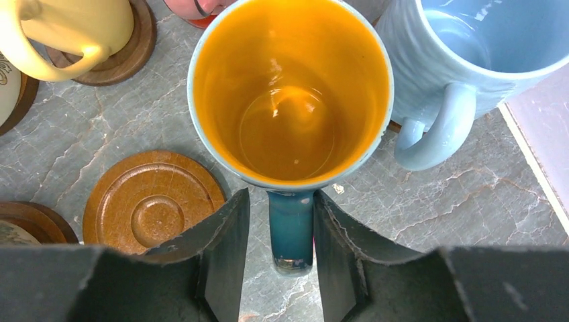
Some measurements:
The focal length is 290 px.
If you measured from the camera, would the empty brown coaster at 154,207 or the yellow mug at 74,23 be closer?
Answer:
That would be the yellow mug.
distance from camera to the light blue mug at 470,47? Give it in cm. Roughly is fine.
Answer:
Around 22cm.
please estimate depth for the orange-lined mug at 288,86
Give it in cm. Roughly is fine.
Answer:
That's 16cm.
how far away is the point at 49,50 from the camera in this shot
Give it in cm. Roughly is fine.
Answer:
23cm.
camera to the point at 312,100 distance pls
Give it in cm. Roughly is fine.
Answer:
About 16cm from the camera.
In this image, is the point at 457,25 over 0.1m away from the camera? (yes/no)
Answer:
yes
